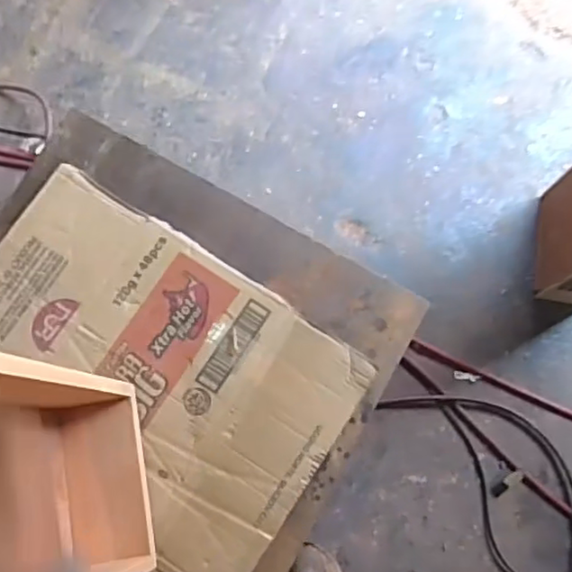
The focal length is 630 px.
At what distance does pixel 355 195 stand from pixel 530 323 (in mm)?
499

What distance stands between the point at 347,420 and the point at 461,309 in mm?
662

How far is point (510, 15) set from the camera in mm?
1713

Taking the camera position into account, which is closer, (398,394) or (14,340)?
(14,340)

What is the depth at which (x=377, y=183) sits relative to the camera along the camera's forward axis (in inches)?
59.65

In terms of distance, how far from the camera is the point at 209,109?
155.6cm

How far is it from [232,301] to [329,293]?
0.150 m

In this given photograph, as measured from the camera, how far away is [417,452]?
1.353m

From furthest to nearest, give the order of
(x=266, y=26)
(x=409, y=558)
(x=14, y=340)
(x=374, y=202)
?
(x=266, y=26) > (x=374, y=202) > (x=409, y=558) > (x=14, y=340)

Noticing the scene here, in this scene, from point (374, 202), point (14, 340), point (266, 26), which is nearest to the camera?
point (14, 340)

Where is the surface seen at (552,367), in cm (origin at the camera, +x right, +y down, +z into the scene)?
(60.7, 19.0, 142.0)

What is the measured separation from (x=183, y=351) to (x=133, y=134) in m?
0.767

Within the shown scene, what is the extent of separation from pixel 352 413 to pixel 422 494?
0.526 m

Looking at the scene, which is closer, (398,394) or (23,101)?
(398,394)

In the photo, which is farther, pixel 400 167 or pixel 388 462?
pixel 400 167

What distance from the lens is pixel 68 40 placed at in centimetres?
160.3

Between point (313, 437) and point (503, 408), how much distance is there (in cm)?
63.1

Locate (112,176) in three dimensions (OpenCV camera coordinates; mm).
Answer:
(-275, -168, 1020)

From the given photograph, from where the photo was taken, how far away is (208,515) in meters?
0.864

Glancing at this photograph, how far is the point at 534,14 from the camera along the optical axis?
178.7cm

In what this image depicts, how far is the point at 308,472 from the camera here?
878 millimetres

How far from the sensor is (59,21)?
1.622 m

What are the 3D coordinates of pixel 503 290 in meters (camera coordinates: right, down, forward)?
(0.503, 0.017, 1.457)
